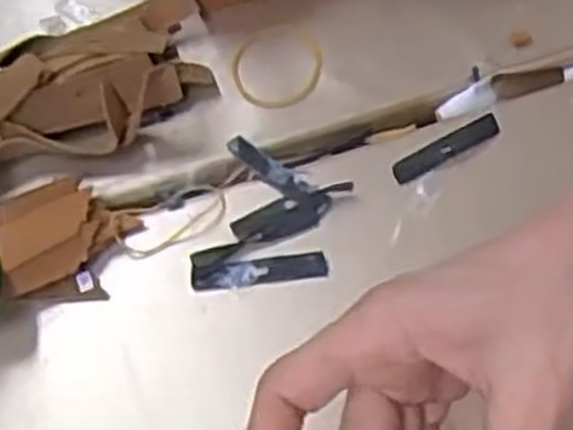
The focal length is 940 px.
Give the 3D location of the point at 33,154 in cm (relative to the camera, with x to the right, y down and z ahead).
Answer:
(-10.3, -2.7, 42.2)

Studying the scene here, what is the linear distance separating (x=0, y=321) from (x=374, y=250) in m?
0.147

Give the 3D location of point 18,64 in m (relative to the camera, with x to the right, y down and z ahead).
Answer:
(-0.111, -0.065, 0.425)

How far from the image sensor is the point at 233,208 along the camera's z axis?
0.410m

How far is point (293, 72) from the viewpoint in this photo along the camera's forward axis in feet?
1.450

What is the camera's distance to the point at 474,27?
0.441 meters

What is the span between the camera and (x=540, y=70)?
16.93 inches

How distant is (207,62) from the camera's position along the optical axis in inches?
17.80

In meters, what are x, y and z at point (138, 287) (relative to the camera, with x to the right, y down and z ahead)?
(-0.056, 0.028, 0.400)

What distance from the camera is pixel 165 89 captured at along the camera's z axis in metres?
0.430

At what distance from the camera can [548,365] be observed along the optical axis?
270mm

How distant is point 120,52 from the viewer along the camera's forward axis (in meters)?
0.427

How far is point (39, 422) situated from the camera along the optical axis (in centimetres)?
37.7

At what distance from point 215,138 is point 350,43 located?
0.079 meters
